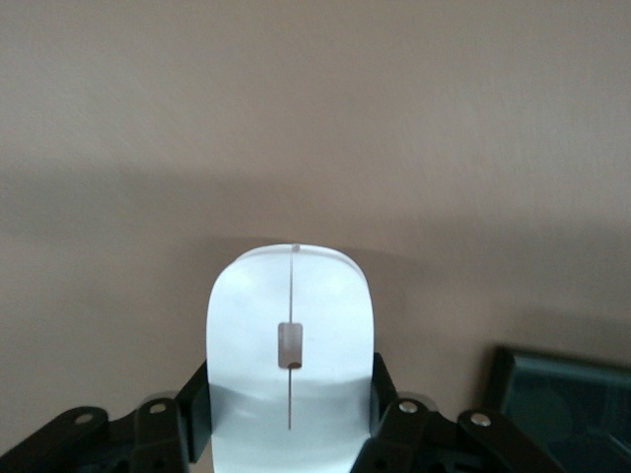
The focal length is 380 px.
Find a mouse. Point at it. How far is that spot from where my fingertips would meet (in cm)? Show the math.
Where the fingertips would meet: pixel (294, 385), depth ≈ 16.4 cm
Mouse: pixel (290, 325), depth ≈ 12.5 cm
Forward = object depth - fingertip depth = 12.5 - 16.4 = -3.9 cm
Right of the fingertips ≈ 0.1 cm
Down from the fingertips ≈ -3.4 cm
Total distance = √(forward² + right² + down²) = √((-3.9)² + 0.1² + (-3.4)²) = 5.2 cm
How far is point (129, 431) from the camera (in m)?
0.11
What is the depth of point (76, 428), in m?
0.10
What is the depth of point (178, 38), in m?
0.15
